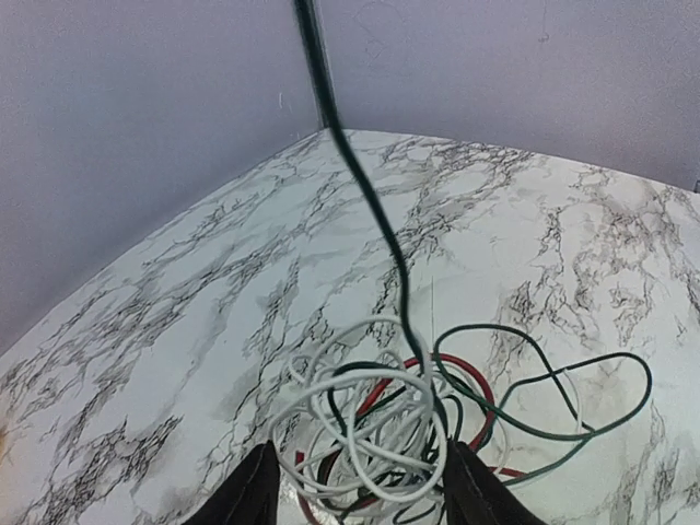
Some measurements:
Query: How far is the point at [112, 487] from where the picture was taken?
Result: about 19.9 cm
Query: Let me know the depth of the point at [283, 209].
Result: about 47.1 cm
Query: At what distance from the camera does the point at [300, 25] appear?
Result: about 62.7 cm
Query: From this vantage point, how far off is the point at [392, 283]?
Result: about 32.7 cm
